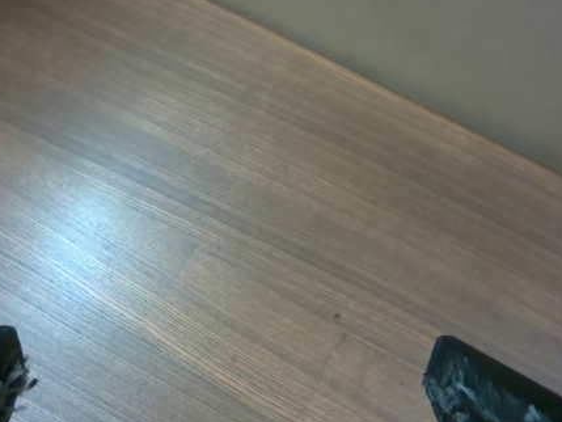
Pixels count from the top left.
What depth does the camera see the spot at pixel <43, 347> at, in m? Around 0.369 m
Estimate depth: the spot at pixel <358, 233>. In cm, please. Around 45.7 cm
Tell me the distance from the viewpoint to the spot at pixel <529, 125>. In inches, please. Around 19.6 in
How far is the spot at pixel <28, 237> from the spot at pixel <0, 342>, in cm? Around 37.4 cm
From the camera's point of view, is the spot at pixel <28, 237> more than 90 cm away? No
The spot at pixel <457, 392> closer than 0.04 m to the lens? No
